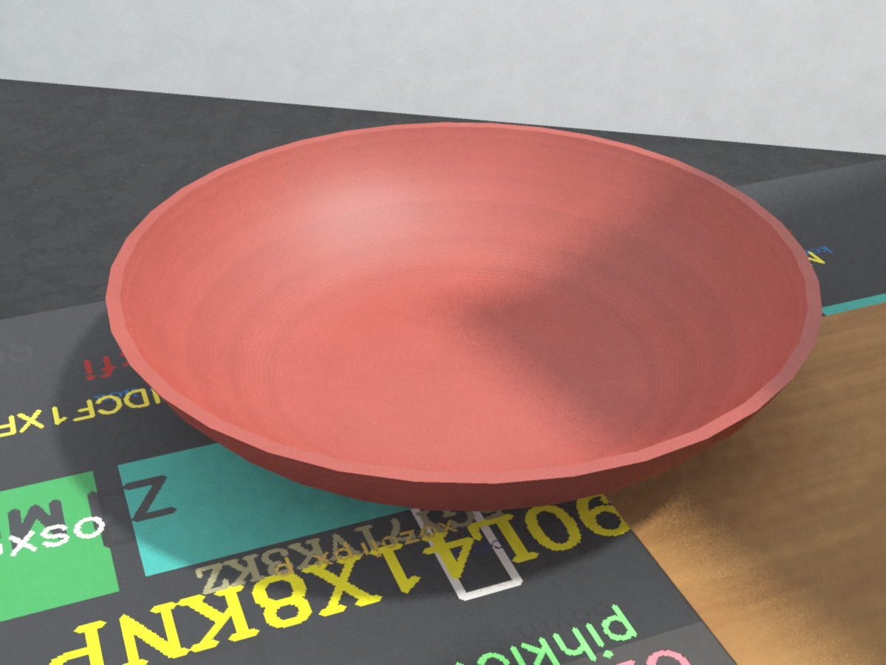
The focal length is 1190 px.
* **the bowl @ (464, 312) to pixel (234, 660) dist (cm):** 12.1
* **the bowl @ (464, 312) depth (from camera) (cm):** 31.0
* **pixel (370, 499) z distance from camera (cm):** 22.1
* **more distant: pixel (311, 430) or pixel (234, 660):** pixel (311, 430)
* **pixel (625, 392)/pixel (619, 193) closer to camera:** pixel (625, 392)
